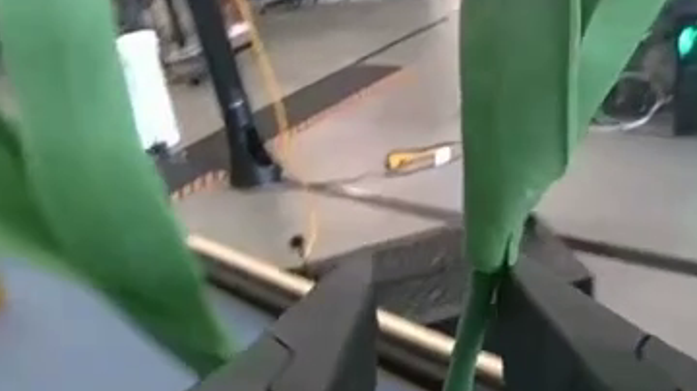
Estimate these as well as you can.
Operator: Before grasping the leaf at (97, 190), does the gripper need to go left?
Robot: yes
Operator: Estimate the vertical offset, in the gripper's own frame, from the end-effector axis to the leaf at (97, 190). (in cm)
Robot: 1.7 centimetres up
